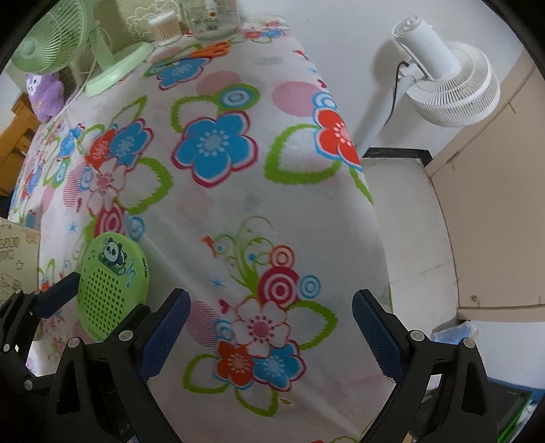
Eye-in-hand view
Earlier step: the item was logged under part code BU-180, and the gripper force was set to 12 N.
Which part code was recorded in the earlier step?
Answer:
The recorded part code was BU-180.
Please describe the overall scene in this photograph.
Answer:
A table covered with a patterned cloth occupies most of the view, with several objects gathered near its far left corner and black gripper parts visible along the lower edge. A white fan stands on the pale tiled floor to the right of the table. A round green object rests on the table beside the gripper at the left.
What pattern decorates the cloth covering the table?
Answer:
Colourful floral print
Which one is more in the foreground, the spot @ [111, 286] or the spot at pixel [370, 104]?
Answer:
spot @ [111, 286]
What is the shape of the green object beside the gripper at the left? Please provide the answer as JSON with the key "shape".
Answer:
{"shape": "round"}
